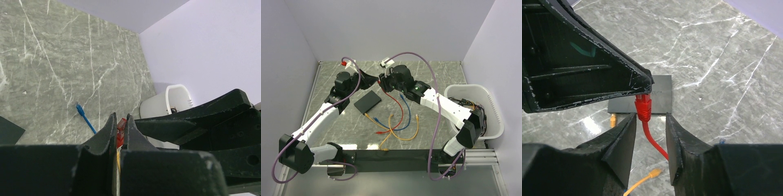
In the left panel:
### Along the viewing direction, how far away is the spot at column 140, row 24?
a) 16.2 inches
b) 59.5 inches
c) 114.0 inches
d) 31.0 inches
d) 31.0 inches

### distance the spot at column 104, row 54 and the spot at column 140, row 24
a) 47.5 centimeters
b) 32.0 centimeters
b) 32.0 centimeters

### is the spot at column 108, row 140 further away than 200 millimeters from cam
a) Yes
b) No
b) No

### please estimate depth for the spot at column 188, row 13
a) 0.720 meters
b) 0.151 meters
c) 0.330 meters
a) 0.720 meters

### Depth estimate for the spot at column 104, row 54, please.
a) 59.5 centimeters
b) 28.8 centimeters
a) 59.5 centimeters

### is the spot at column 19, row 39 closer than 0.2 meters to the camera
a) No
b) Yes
a) No

